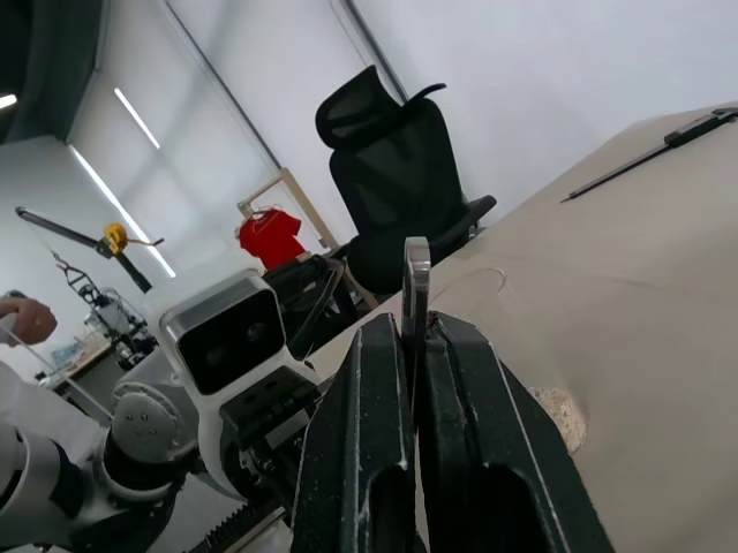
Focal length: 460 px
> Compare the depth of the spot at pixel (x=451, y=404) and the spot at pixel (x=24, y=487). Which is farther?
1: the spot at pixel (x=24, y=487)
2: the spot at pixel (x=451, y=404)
1
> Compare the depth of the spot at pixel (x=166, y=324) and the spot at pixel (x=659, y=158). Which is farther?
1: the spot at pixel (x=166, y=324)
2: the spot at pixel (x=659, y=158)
2
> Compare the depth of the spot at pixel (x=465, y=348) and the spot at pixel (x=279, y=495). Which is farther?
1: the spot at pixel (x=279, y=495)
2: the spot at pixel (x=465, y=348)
1
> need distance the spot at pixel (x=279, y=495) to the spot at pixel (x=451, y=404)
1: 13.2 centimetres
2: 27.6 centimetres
1
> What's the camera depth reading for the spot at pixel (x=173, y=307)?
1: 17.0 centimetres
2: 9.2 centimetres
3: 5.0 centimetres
1
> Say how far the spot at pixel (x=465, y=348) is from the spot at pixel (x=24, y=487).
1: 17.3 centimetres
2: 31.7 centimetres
2
